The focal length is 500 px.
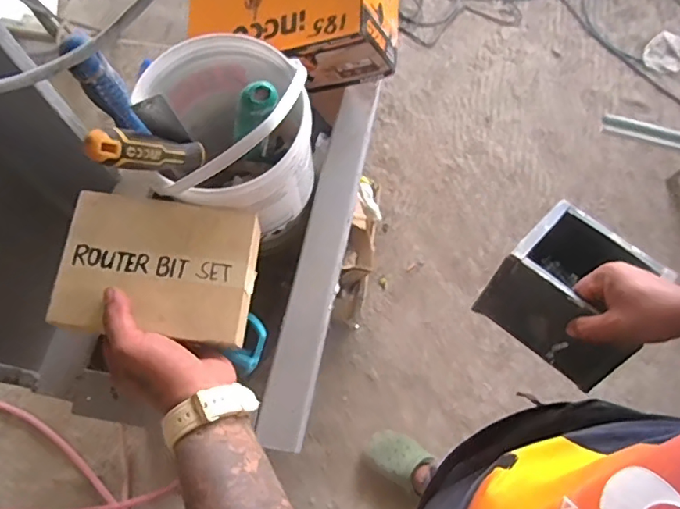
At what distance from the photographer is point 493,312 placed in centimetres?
61.0

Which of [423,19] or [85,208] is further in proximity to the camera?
[423,19]

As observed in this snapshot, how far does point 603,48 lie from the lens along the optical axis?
1.920 metres

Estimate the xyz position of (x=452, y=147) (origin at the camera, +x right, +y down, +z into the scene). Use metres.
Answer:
(0.390, -0.374, 1.742)

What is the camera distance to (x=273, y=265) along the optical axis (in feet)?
1.998

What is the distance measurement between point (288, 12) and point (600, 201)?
56.19 inches

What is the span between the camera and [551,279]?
545mm

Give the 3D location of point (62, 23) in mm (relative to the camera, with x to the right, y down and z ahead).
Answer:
(-944, -789, 1706)

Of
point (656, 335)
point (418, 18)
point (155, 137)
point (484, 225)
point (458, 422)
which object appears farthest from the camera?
point (418, 18)

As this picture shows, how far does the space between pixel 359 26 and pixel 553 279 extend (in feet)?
1.110

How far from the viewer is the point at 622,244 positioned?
616 millimetres

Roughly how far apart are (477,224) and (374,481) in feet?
2.761

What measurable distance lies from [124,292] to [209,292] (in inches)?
2.86

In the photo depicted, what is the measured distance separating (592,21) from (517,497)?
2116mm

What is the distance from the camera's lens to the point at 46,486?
52.40 inches

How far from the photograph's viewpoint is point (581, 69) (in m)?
1.864

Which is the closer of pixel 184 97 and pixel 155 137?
pixel 155 137

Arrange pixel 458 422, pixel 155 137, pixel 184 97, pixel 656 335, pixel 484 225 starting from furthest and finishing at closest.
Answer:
pixel 484 225 > pixel 458 422 > pixel 184 97 > pixel 656 335 > pixel 155 137

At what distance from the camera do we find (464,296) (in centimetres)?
155.2

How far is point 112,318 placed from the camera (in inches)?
16.09

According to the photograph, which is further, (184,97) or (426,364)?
(426,364)

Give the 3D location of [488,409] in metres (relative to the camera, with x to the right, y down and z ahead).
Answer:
(0.425, 0.443, 1.430)

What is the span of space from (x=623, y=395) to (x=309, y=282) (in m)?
1.296
